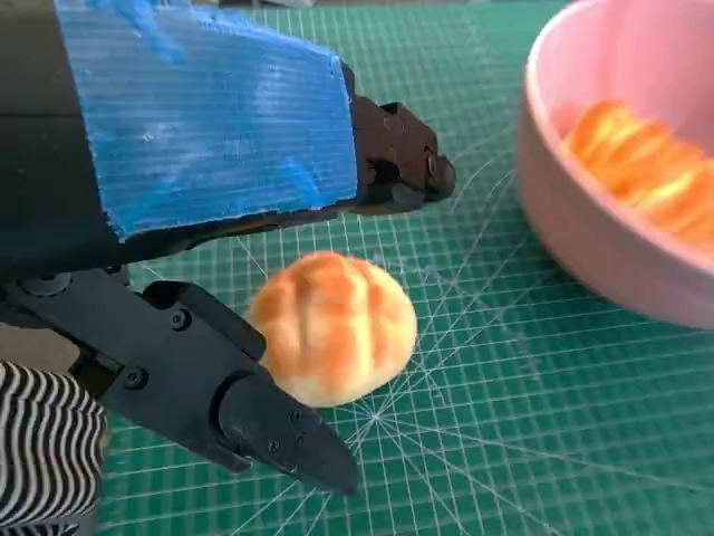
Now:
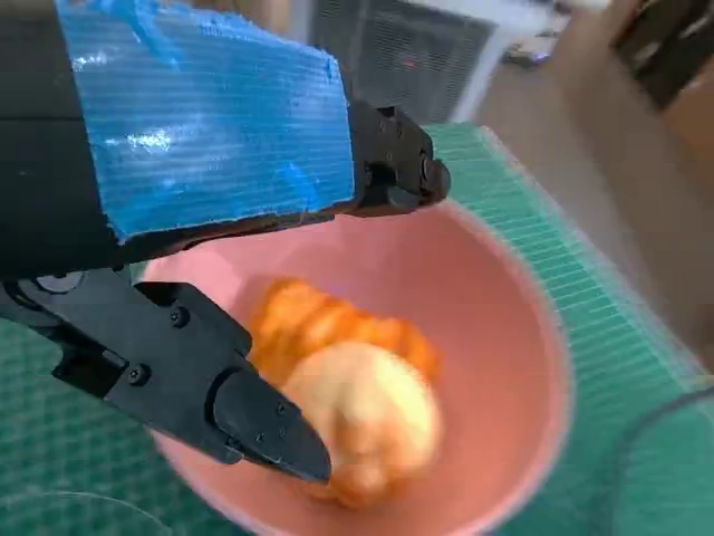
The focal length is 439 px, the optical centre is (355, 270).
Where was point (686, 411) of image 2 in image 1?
out of view
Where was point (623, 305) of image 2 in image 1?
out of view
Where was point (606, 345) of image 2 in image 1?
out of view
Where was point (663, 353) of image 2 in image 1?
out of view
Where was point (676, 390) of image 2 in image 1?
out of view
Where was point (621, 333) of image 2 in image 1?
out of view
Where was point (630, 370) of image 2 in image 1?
out of view
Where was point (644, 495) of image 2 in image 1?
out of view
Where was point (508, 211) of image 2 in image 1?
out of view
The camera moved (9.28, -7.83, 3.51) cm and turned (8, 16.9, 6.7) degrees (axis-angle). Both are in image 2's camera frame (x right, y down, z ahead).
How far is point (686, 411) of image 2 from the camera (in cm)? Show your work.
Match in image 1: out of view, so can't triangulate
Estimated depth ≈ 32.5 cm
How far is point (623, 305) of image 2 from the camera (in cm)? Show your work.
Match in image 1: out of view, so can't triangulate
Estimated depth ≈ 38.4 cm
